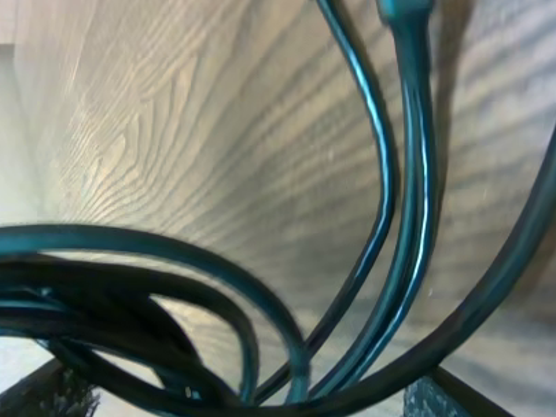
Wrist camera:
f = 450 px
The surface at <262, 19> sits 15.7 cm from the camera.
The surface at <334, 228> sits 15.0 cm from the camera.
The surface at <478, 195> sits 10.6 cm from the camera.
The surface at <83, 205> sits 46.5 cm from the camera.
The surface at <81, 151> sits 42.1 cm from the camera.
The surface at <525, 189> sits 9.8 cm from the camera.
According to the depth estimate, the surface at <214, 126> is 20.0 cm from the camera.
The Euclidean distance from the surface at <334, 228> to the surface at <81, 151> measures 34.8 cm.
